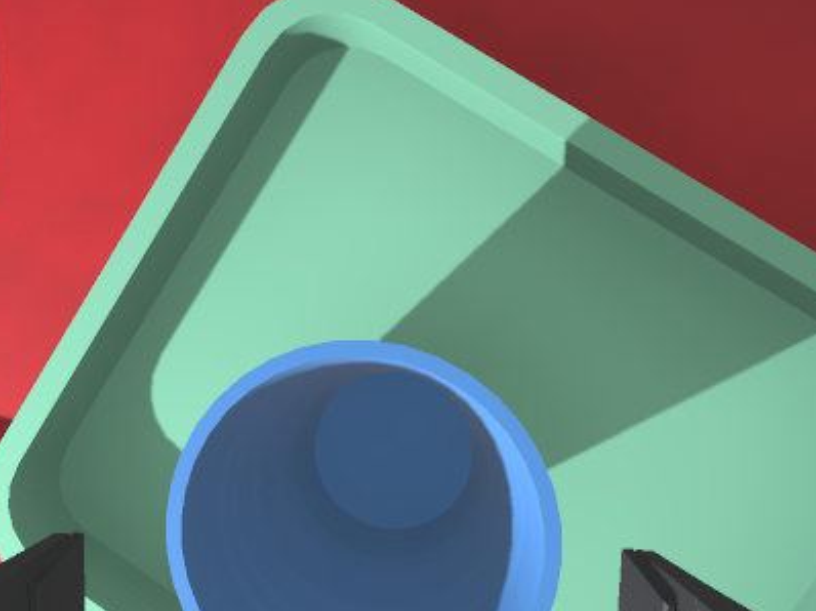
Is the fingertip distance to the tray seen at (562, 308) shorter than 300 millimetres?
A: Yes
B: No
A

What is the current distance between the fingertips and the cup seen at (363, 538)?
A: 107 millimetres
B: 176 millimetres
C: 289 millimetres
A

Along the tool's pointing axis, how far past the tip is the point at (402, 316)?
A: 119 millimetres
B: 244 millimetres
A

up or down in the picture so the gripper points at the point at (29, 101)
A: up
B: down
A

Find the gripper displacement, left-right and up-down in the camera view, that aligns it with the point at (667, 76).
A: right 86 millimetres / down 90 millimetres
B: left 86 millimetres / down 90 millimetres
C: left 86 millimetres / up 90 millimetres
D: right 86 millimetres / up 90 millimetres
D

